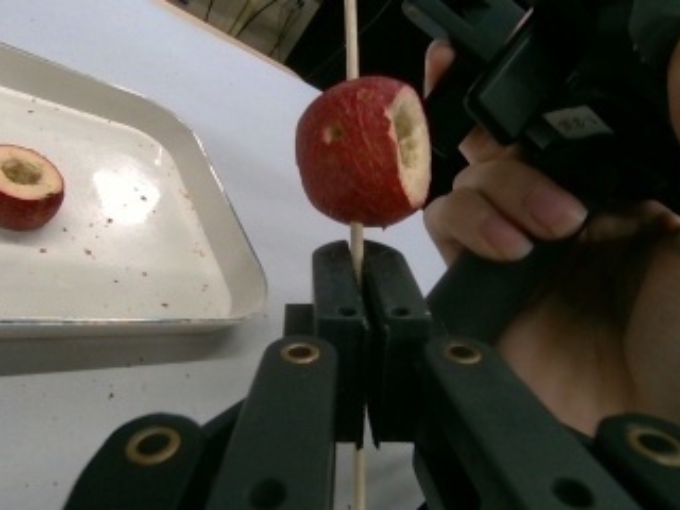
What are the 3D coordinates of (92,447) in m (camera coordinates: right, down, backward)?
(-0.071, 0.055, -0.127)

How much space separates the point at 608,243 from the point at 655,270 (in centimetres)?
2.0

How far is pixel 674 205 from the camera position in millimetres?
138

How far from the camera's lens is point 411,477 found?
21.0cm

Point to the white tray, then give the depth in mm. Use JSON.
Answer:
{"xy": [217, 256], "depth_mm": 218}

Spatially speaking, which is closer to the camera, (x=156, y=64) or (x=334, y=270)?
(x=334, y=270)

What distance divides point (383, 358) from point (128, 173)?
7.39 inches

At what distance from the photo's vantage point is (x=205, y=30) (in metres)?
0.46

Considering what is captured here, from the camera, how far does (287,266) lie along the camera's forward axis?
26.2 centimetres

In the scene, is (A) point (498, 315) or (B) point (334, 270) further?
(A) point (498, 315)

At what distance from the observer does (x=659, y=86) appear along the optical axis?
108mm

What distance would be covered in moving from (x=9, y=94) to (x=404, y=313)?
217mm

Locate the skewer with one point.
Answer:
(349, 32)

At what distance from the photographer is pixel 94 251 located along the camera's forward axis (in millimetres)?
171

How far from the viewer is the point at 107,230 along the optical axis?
183 mm

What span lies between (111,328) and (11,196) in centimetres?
5.3

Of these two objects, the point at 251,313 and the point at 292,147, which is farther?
the point at 292,147

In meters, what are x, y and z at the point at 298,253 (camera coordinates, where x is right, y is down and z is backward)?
(-0.026, -0.001, -0.280)

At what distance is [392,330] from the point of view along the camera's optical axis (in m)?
0.07
